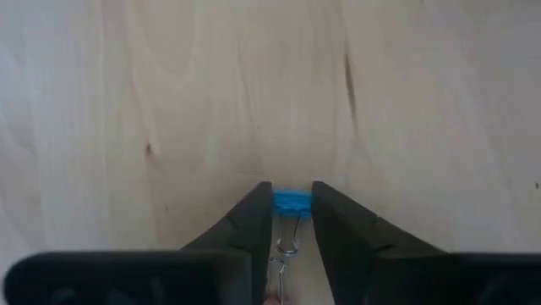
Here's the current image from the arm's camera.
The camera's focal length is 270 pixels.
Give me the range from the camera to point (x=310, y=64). Estimated at 100 mm.
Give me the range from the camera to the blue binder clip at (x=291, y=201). Estimated at 96 mm.
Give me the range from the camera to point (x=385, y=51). Estimated at 99 mm.
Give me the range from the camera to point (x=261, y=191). Estimated at 92 mm.
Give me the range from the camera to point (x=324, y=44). Estimated at 100 mm.
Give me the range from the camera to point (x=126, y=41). Estimated at 103 mm.
